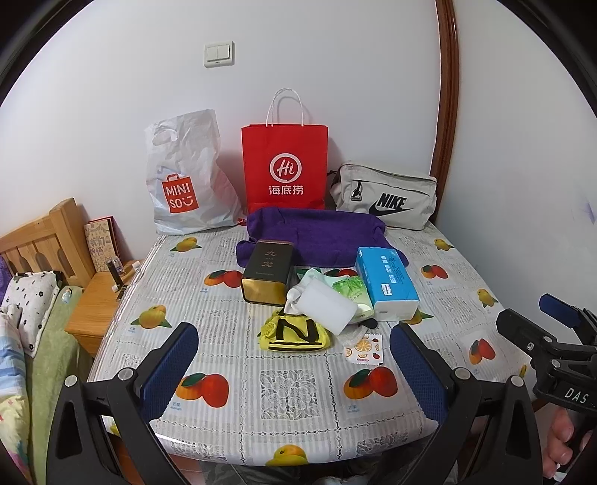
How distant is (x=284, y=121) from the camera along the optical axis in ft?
2.018

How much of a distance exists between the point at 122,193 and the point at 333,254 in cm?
76.1

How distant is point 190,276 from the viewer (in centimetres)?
46.4

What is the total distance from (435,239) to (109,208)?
116.2 cm

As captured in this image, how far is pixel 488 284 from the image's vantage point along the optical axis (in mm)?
572

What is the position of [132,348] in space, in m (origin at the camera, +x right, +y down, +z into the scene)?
(-0.282, 0.156, 0.302)

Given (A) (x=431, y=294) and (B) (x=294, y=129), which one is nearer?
(A) (x=431, y=294)

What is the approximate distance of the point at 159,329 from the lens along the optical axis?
344 millimetres

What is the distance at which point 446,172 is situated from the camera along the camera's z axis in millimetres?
716

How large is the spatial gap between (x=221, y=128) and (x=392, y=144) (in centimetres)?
58.5

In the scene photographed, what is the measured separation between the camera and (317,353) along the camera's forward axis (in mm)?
332

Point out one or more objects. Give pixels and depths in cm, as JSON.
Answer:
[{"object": "blue tissue pack", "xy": [386, 282], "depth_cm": 38.0}, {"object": "grey Nike bag", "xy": [384, 198], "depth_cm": 62.5}, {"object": "white Miniso bag", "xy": [187, 179], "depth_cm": 47.8}, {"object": "purple towel", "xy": [317, 239], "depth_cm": 58.6}, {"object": "wooden nightstand", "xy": [101, 299], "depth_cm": 58.5}, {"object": "dark tea tin", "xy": [267, 276], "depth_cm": 38.1}]

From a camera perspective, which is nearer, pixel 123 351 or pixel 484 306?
pixel 123 351

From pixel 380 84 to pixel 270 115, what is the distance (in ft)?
1.286

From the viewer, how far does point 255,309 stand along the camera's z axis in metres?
0.405

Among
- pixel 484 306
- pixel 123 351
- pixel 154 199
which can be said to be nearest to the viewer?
pixel 123 351

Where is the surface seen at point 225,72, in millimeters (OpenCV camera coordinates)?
(-207, -552, 489)

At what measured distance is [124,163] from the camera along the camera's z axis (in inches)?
22.73
